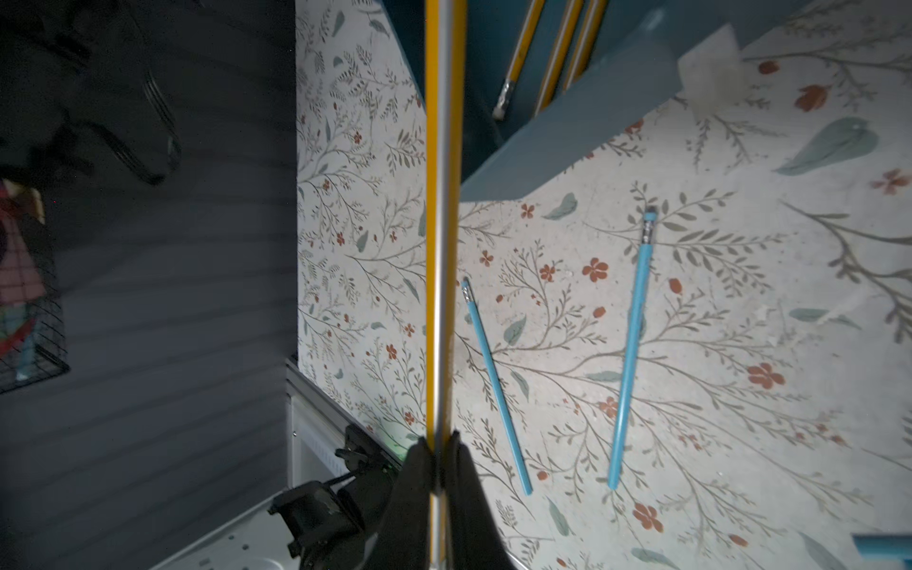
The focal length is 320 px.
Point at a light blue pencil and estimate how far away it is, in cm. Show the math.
Location: (634, 323)
Edges: (611, 488), (651, 210)
Apparent size = √((651 − 611)² + (488 − 210)²) = 281 px
Real size ≈ 19.0 cm
Distance = focal length × real size ÷ apparent size = 320 × 19.0 ÷ 281 = 21.6 cm
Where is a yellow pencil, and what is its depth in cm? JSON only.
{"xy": [524, 36], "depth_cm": 17.1}
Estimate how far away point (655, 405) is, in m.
0.22
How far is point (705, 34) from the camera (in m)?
0.10
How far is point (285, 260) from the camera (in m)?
0.57
